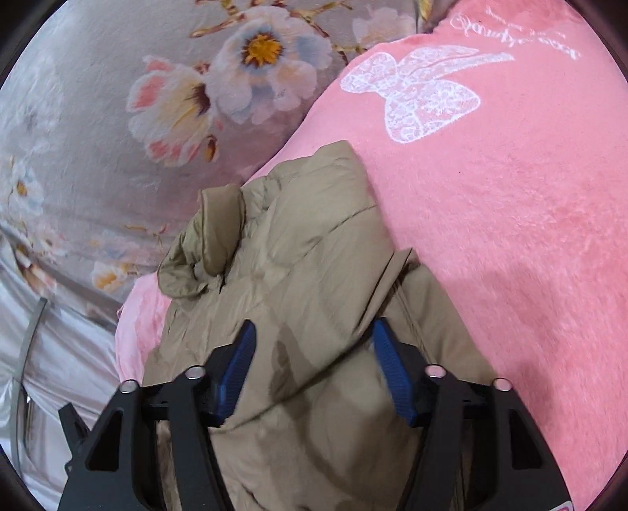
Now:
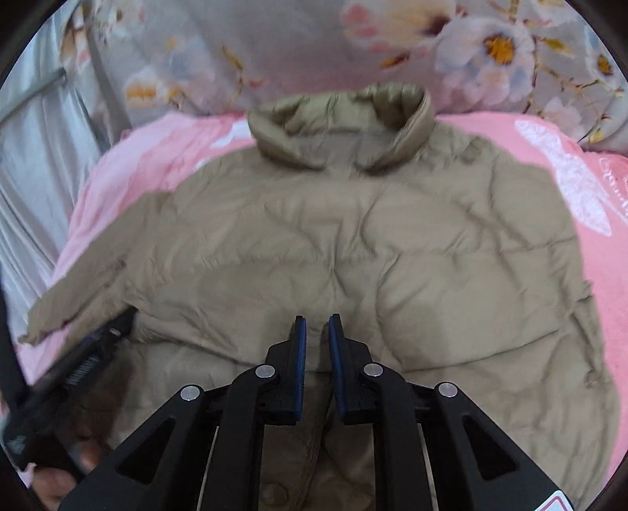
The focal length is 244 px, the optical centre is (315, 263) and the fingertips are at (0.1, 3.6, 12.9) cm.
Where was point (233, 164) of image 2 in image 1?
[176, 308]
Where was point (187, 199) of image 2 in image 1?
[163, 347]
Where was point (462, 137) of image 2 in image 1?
[258, 188]
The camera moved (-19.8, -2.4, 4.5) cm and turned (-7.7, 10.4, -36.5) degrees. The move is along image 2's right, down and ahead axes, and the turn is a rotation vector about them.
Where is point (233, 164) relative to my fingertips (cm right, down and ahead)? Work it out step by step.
Same point in image 1: (176, 308)
Lens distortion: too large to triangulate
Estimated depth ≈ 29.1 cm
Right of the camera ≈ -10.8 cm
Down from the camera ≈ -13.1 cm
From the fingertips = (right, down, depth) − fingertips = (-10.8, -13.1, 29.1) − (0.1, 3.6, 12.9) = (-10.9, -16.7, 16.2) cm
Would closing now pinch that exact spot? no
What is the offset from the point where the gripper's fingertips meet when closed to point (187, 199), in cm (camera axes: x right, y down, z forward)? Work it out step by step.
Same point in image 1: (163, 347)
Lens distortion: too large to triangulate
Estimated depth ≈ 26.5 cm
Right of the camera ≈ -15.9 cm
Down from the camera ≈ -8.0 cm
From the fingertips = (right, down, depth) − fingertips = (-15.9, -8.0, 26.5) − (0.1, 3.6, 12.9) = (-16.0, -11.6, 13.6) cm
Would closing now pinch that exact spot? no
